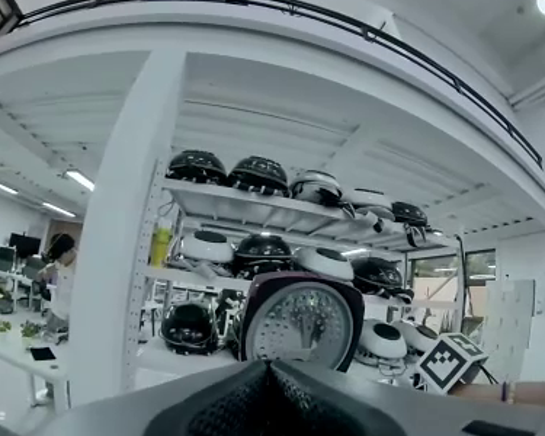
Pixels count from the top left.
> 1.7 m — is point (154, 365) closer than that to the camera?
Yes.
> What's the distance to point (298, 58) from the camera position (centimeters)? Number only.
125.0
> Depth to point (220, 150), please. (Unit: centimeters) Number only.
262.0
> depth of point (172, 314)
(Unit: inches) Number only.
41.6
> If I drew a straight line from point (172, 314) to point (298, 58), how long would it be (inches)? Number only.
66.2
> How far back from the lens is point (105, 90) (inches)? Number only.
64.4
